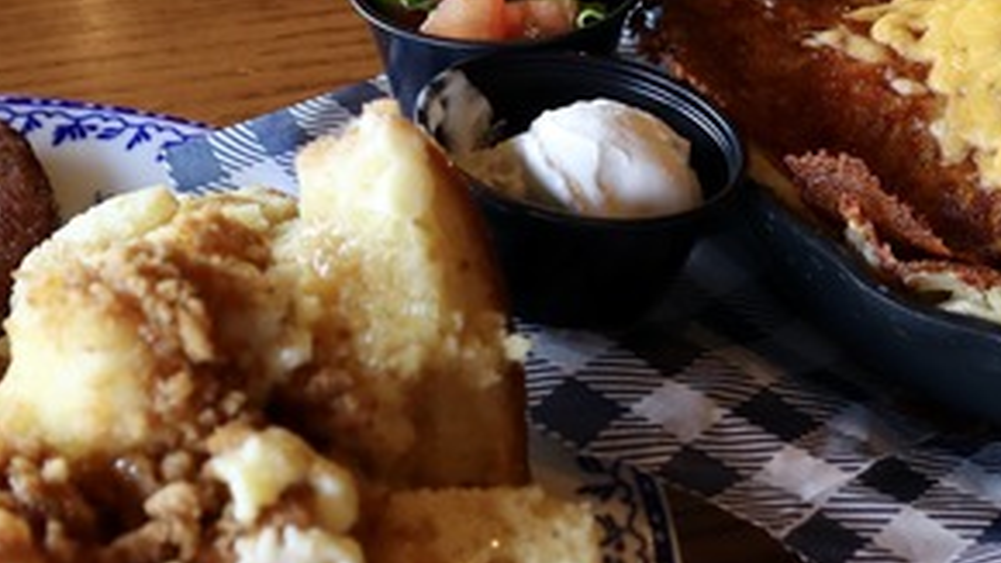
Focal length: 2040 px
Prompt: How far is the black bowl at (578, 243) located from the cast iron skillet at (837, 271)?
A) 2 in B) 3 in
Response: A)

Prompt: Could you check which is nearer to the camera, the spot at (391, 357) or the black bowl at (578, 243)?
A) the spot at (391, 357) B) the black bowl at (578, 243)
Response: A)

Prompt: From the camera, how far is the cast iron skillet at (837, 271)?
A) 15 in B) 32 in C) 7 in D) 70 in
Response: A)

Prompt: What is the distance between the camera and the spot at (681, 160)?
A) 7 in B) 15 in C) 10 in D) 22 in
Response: B)

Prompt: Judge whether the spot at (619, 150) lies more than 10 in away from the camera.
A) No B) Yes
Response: B)

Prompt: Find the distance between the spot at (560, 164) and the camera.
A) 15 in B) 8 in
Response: A)

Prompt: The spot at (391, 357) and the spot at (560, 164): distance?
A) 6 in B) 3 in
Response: B)

